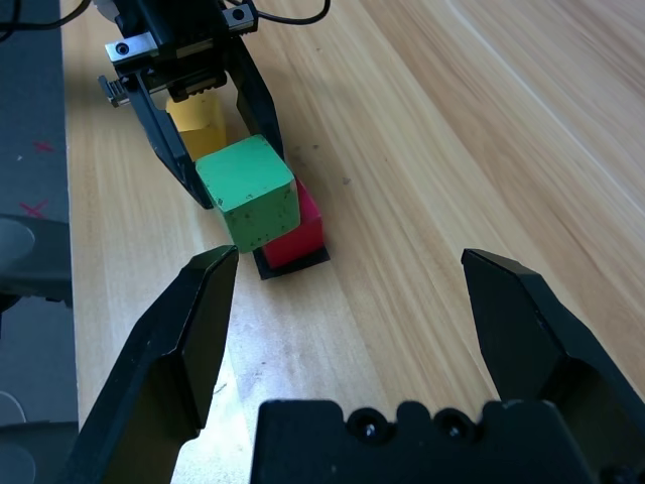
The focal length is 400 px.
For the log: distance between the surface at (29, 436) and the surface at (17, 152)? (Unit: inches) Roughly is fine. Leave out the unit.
54
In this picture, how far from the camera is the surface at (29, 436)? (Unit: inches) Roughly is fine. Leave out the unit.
14
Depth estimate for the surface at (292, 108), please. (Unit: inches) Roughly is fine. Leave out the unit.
14
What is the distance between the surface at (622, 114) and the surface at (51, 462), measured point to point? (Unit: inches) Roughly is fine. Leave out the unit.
22
